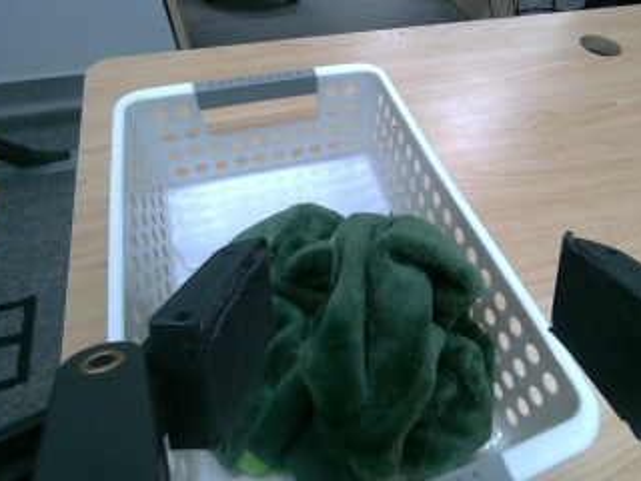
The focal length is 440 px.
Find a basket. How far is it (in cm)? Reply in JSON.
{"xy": [205, 181], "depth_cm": 31.8}
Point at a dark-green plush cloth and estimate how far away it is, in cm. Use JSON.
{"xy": [367, 407], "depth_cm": 15.6}
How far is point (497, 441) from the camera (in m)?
0.22
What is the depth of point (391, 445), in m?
0.15
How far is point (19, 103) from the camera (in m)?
1.21
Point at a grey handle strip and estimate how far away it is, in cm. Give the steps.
Pixel: (237, 91)
Edge pixels: (197, 96), (314, 81)
Size in pixels = sqrt((314 - 197)**2 + (96 - 81)**2) = 118 px
Physical size ~ 7.6 cm
Distance from the camera = focal length * physical size / size in pixels = 440 * 7.6 / 118 = 28.3 cm
